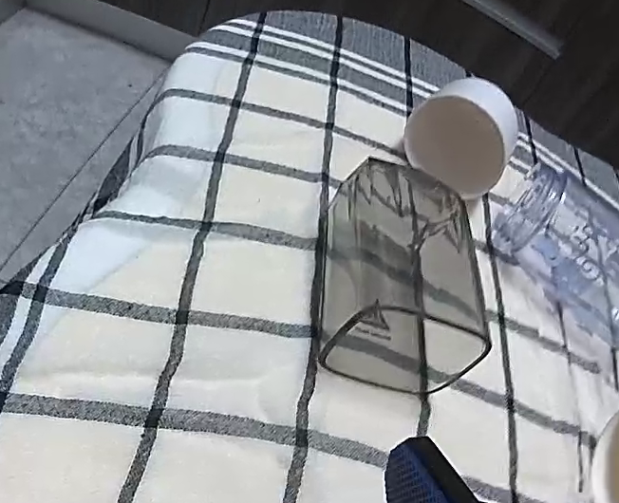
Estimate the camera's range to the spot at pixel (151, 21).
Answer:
104.8 cm
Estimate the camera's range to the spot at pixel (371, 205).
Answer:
26.1 cm
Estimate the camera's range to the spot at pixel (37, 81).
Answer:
96.3 cm
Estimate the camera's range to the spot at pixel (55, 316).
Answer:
21.6 cm
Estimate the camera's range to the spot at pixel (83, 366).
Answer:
20.7 cm
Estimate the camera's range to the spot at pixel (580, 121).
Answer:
97.1 cm
